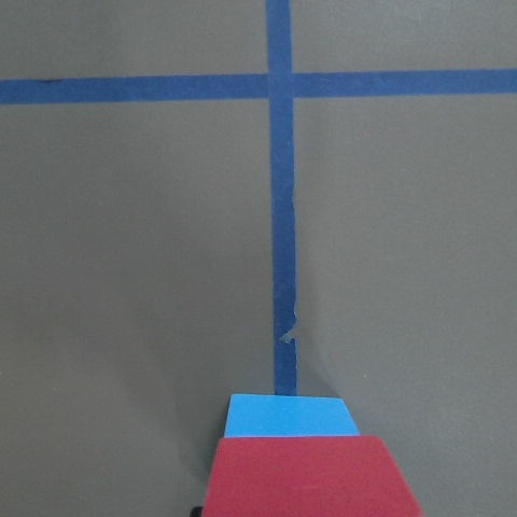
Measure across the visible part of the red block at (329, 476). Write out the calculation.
Physical size ≈ 5.0 cm
Opposite edges: (210, 476), (402, 476)
Apparent size = 402 - 210 = 192 px
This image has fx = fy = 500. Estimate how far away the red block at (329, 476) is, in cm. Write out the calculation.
Depth = focal length · physical size / apparent size = 500 · 5.0 / 192 = 13.0 cm
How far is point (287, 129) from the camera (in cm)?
20.7
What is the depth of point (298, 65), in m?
0.20
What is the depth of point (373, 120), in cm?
20.7
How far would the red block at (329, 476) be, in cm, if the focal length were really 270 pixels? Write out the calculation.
Depth = focal length · physical size / apparent size = 270 · 5.0 / 192 = 7.0 cm
